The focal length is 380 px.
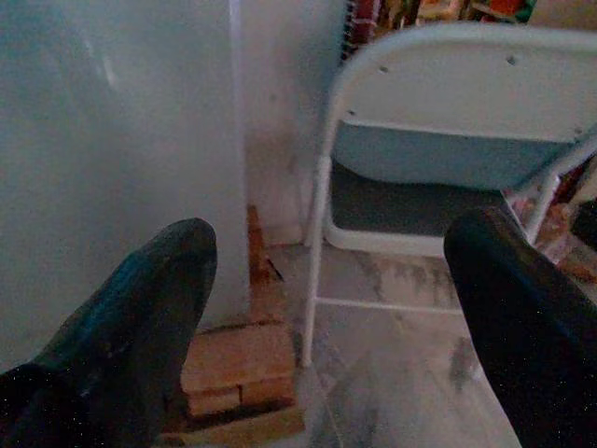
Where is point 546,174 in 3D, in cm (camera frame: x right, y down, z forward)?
(44.4, -8.3, 66.8)

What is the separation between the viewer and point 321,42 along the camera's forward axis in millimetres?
864

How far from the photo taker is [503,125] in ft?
1.847

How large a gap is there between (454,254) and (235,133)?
0.428 meters

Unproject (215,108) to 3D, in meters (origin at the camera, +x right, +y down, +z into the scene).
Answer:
(-0.099, -0.136, 0.459)

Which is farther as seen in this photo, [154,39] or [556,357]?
[154,39]

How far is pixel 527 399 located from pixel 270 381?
27.67 inches

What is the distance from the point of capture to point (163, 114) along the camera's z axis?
0.439 meters

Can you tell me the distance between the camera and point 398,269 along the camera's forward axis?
1112 millimetres

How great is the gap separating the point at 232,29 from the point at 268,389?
0.617 m

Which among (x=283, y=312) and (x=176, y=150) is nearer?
(x=176, y=150)

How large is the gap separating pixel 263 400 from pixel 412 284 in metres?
0.543

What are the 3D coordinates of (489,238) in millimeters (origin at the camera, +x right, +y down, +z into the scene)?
(43, 4, 84)

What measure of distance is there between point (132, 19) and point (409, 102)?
0.356 m

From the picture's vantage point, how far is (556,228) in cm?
107.4

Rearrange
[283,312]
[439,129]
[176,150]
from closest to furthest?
[176,150], [439,129], [283,312]

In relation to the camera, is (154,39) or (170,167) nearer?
(154,39)

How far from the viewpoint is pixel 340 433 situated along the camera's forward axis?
2.525 feet

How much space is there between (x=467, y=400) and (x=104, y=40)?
0.930 metres

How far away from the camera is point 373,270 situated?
3.624ft

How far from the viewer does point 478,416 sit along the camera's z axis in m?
0.805

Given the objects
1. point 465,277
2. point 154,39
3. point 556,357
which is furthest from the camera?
point 154,39

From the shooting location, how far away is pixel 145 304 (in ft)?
0.216
